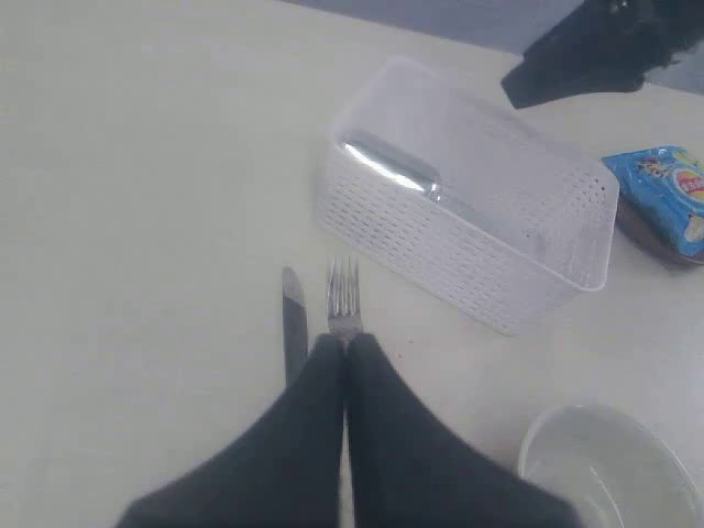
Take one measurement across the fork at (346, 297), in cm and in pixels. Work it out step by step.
True span ≈ 2.5 cm
Endpoints: (327, 299), (359, 297)
Span in the image = √((359 − 327)² + (299 − 297)²) = 32 px
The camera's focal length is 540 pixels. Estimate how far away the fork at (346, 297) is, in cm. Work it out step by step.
Distance = focal length × true span ÷ span in the image = 540 × 2.5 ÷ 32 = 42.2 cm
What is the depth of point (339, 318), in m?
0.40
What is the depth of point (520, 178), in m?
0.46
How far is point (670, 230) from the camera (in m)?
0.59
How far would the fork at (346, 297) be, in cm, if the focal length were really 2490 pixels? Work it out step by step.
Distance = focal length × true span ÷ span in the image = 2490 × 2.5 ÷ 32 = 194.5 cm
